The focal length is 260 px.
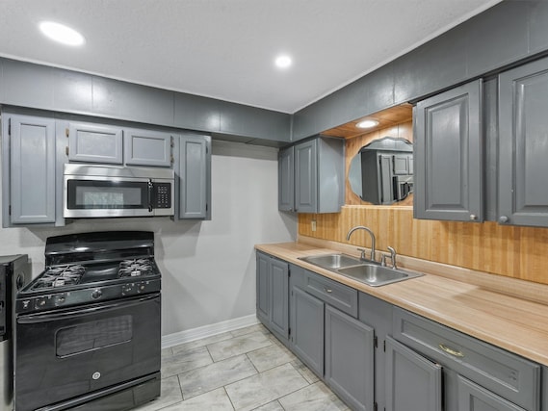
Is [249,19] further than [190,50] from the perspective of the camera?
No

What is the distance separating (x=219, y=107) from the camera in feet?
8.39

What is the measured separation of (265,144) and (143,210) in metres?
1.56

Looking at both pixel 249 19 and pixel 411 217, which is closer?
pixel 249 19

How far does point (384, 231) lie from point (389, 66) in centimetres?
129

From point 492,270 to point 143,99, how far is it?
9.32 ft

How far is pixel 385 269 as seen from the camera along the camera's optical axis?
84.2 inches

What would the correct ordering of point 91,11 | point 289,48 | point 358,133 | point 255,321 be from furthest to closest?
point 255,321
point 358,133
point 289,48
point 91,11

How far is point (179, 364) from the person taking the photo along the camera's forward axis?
2.39 meters

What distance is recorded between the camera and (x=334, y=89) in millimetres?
2342

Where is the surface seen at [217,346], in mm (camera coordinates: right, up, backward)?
(-583, -1450, -2673)

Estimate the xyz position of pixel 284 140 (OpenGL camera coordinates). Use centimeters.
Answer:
(12, 73, -293)

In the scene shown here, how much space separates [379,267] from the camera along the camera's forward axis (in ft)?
7.16

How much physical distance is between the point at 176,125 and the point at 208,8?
1179mm

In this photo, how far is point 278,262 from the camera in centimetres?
265

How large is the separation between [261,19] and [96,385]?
8.28ft

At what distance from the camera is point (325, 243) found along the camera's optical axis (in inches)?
118

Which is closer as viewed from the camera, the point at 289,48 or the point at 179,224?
the point at 289,48

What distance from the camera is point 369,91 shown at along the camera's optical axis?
6.60ft

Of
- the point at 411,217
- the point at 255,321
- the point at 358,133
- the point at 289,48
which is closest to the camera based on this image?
the point at 289,48

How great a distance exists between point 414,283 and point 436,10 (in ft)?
5.16

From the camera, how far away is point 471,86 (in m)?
1.44

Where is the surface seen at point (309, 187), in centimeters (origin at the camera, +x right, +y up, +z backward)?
(38, 19, -281)
